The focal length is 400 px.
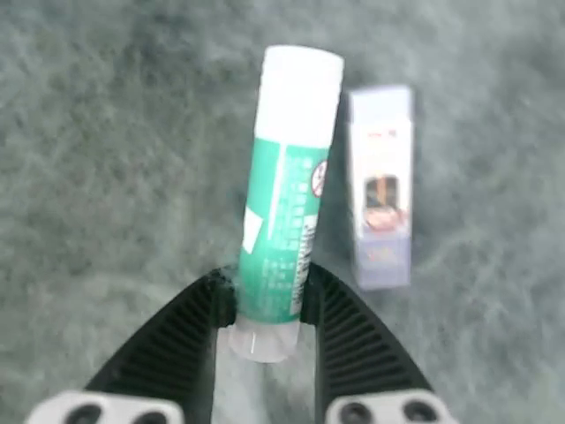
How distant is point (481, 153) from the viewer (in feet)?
0.41

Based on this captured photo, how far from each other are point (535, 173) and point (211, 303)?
10.9 centimetres

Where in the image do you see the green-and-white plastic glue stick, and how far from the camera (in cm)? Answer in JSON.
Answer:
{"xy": [284, 213], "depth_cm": 10.5}

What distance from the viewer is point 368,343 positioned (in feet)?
0.31

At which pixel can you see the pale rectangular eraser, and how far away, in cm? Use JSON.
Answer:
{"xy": [380, 189], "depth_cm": 11.5}

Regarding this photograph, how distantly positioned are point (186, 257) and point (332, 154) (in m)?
0.06

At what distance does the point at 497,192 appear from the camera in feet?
0.43

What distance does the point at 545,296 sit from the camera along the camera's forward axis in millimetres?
143

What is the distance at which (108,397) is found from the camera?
0.07 metres

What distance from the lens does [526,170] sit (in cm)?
12.9

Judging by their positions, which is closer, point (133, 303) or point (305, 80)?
point (305, 80)

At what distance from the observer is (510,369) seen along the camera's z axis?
0.500 ft

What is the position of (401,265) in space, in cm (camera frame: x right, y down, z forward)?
(3.4, 1.7, 12.4)

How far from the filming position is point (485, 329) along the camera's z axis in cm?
14.6

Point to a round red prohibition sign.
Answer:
(320, 179)

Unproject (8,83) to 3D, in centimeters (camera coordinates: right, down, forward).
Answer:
(-8.4, -3.8, 11.7)

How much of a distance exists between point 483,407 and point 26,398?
17.7cm

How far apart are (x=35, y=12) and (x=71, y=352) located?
11.2cm

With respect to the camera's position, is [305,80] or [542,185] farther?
[542,185]
